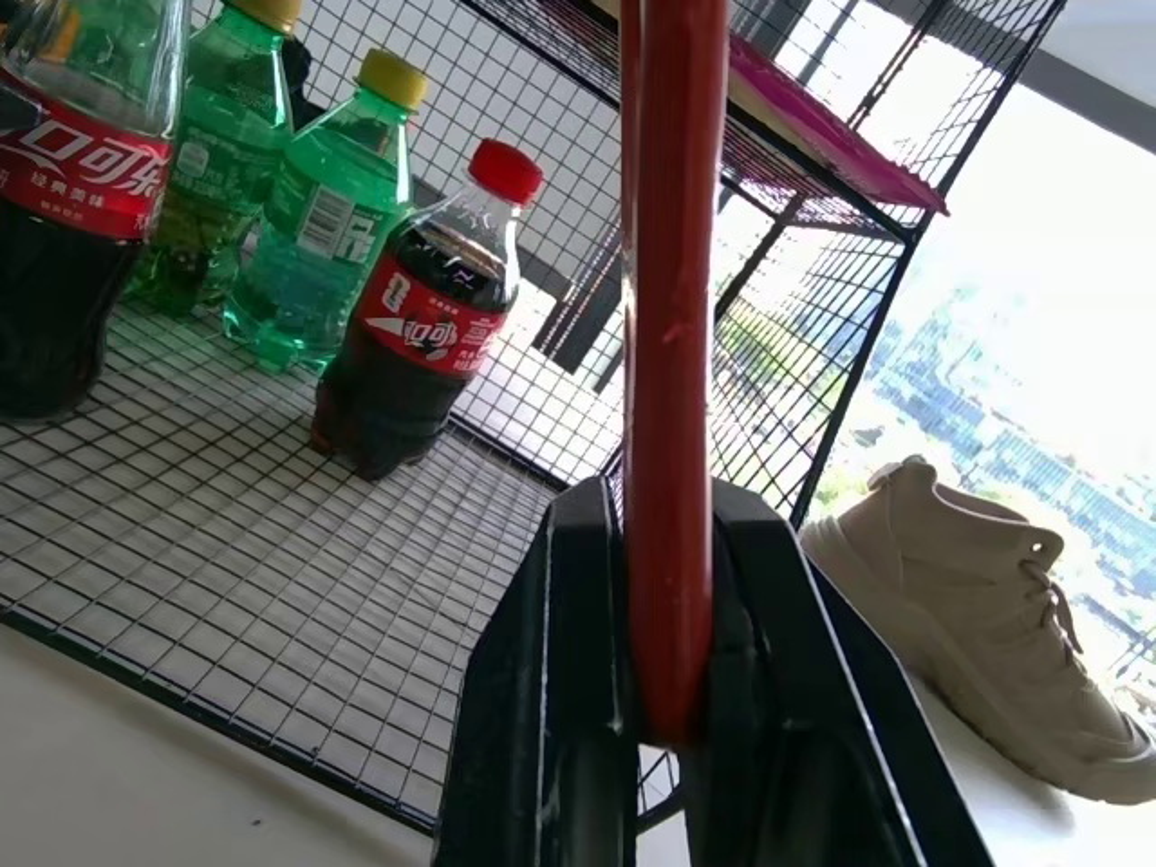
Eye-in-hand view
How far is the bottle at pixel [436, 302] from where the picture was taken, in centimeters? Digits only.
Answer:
28.7
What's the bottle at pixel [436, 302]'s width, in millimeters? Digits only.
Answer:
56
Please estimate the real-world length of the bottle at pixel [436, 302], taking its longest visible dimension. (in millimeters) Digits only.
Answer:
149
